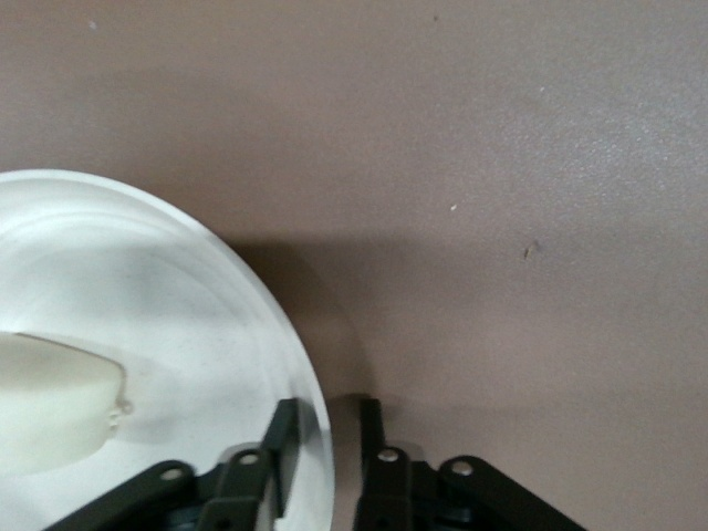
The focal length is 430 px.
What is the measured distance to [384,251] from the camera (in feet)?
0.494

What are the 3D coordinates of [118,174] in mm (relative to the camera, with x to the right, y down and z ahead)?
(-90, -35, 162)

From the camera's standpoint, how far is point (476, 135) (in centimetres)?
14.1

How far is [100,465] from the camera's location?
0.166 m

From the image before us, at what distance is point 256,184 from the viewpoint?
6.07 inches

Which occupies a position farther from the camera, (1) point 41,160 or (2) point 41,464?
(1) point 41,160

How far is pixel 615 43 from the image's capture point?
0.132 metres

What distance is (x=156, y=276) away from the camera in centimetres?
15.2

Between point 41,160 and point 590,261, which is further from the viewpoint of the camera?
point 41,160

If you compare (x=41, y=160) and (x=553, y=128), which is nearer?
(x=553, y=128)

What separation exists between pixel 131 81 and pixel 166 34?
0.022 m

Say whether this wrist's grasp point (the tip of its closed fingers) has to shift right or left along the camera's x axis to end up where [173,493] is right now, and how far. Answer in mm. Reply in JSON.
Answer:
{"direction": "left", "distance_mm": 34}

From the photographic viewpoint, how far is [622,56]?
0.434 feet

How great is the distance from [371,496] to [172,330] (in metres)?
0.098

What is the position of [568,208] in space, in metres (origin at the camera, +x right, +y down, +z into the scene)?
(0.070, -0.019, 0.140)

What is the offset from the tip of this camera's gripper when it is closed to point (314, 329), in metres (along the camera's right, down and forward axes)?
(-0.005, -0.037, -0.006)

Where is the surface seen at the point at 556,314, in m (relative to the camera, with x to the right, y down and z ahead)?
(0.068, 0.016, 0.145)

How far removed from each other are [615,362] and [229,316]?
5.26 inches

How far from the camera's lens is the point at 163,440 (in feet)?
0.531

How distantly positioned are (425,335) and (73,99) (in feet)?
0.522

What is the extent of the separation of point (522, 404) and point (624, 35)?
0.407ft

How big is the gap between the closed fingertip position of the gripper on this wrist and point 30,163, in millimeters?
155

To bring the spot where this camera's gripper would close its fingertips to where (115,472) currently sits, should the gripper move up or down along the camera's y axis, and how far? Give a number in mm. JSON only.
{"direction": "down", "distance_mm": 21}

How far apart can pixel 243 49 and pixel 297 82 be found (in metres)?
0.023

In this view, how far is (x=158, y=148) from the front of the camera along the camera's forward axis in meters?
0.158
